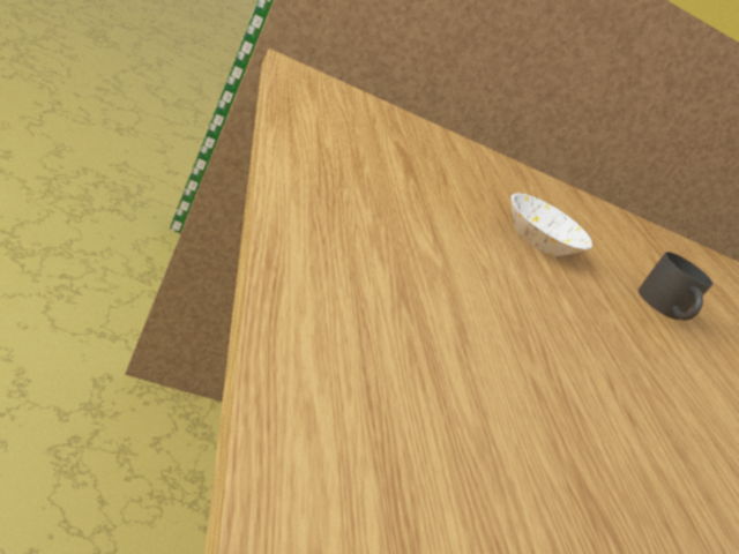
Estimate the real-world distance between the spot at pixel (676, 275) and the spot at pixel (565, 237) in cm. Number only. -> 15
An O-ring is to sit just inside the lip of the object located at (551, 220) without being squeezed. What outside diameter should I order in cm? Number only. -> 12
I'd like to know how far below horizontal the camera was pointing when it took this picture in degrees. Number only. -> 27
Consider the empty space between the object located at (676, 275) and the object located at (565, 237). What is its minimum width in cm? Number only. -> 9
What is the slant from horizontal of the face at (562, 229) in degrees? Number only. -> 51
